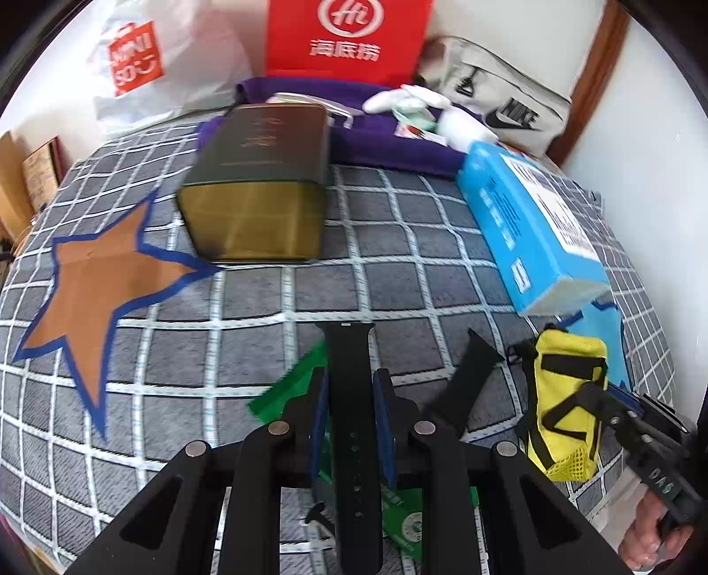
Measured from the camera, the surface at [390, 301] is 16 cm away.
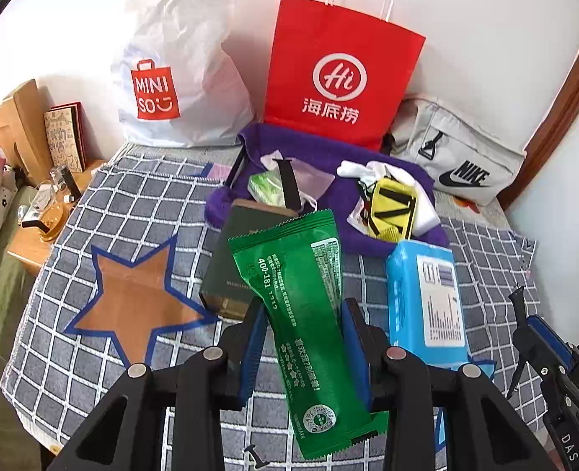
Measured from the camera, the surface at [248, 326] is 10 cm away.
